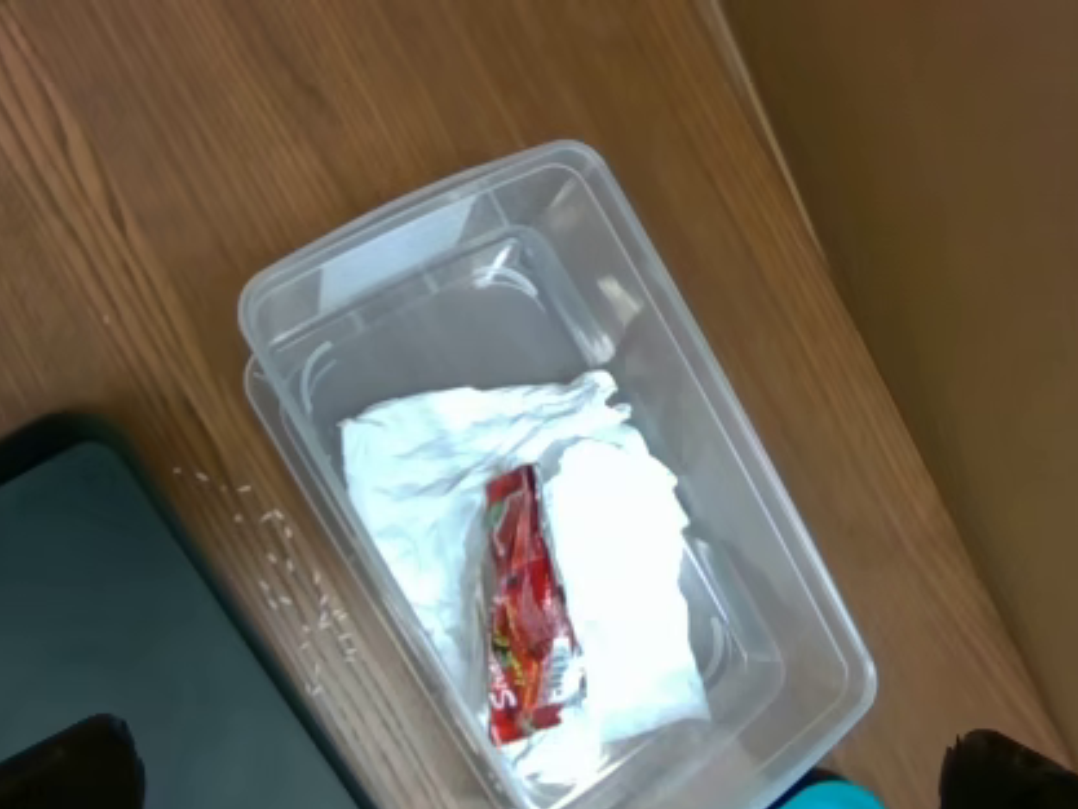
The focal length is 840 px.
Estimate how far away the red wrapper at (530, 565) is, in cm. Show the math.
Real size ≈ 13.2 cm
Opposite edges: (527, 466), (537, 729)
Apparent size = √((537 − 527)² + (729 − 466)²) = 263 px
Distance = focal length × real size ÷ apparent size = 840 × 13.2 ÷ 263 = 42.2 cm
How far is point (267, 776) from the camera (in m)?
0.41
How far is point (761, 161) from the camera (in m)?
0.55
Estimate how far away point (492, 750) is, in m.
0.38
